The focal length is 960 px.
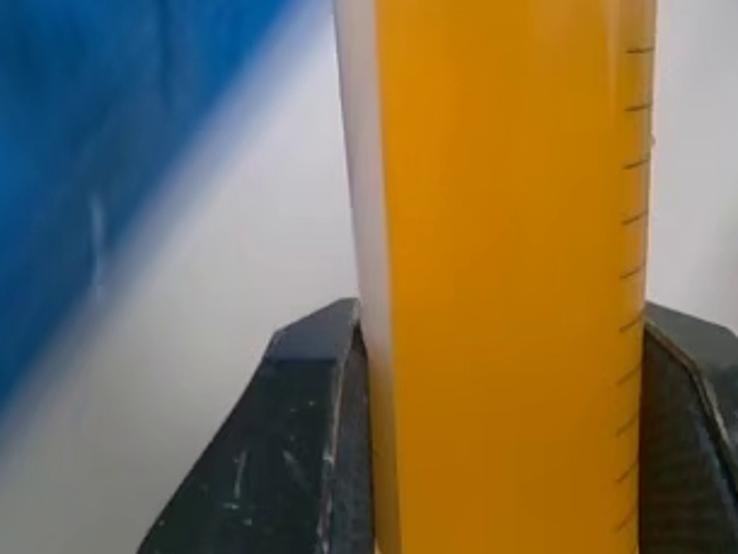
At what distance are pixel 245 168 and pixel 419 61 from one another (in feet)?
0.417

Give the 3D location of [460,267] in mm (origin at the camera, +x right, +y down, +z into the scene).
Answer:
(7, -1, 75)

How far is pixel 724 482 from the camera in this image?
0.066 meters

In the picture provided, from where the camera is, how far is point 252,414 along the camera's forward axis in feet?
0.244

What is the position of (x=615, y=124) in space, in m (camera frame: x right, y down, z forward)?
(0.019, -0.012, 0.074)

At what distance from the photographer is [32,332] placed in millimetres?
182

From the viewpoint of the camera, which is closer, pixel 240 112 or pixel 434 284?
pixel 434 284

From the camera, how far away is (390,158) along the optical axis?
7.6 cm

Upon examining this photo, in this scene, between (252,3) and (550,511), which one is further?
(252,3)

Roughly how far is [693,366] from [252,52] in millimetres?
136

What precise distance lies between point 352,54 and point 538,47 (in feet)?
0.051

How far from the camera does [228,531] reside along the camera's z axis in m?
0.064

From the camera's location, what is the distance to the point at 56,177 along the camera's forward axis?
16.4cm

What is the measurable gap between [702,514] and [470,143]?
3.2 cm

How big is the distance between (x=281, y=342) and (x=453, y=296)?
1.7 cm

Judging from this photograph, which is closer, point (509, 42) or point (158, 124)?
point (509, 42)

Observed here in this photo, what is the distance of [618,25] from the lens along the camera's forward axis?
7.2 centimetres

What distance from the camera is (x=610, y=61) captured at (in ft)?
0.237

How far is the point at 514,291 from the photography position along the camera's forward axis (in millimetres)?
75

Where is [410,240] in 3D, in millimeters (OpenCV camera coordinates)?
(3, -3, 77)
